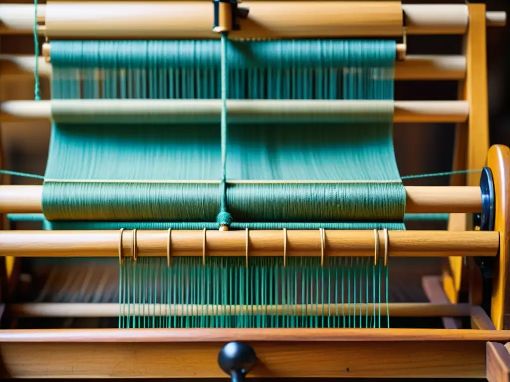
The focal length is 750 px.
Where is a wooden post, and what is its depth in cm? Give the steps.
Pixel: (469, 136)
Endpoints: (454, 301), (481, 4)
Size in pixels = sqrt((481 - 454)**2 + (301 - 4)**2) = 298 px
True size ~ 51.5 cm
Depth = focal length * true size / size in pixels = 750 * 51.5 / 298 = 129.6 cm
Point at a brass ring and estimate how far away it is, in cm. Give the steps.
Pixel: (121, 247)
Endpoints: (121, 228), (121, 264)
Size in pixels = 264 - 228 = 36 px
True size ~ 5.6 cm
Depth = focal length * true size / size in pixels = 750 * 5.6 / 36 = 116.7 cm
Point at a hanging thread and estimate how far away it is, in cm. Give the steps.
Pixel: (224, 213)
Endpoints: (224, 33), (224, 226)
Size in pixels = 226 - 33 = 193 px
True size ~ 30.4 cm
Depth = focal length * true size / size in pixels = 750 * 30.4 / 193 = 118.1 cm
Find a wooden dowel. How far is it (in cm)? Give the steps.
Pixel: (226, 310)
Endpoints: (8, 310), (469, 310)
Size in pixels = 469 - 8 = 461 px
True size ~ 78.1 cm
Depth = focal length * true size / size in pixels = 750 * 78.1 / 461 = 127.1 cm
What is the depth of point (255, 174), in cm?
125.4
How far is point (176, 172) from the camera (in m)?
1.26
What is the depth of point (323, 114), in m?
1.25
